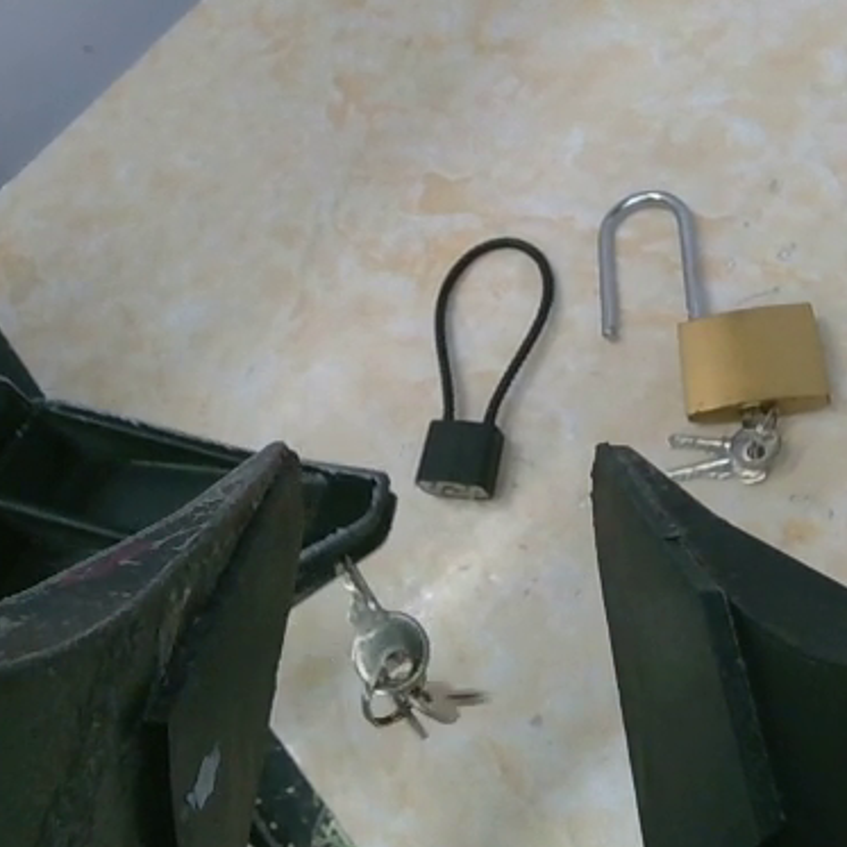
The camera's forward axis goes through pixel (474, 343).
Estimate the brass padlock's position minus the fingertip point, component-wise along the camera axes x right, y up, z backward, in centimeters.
(12.0, 1.4, -21.8)
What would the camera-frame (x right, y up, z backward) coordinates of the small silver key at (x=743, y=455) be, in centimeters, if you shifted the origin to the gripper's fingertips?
(11.2, -2.5, -20.8)
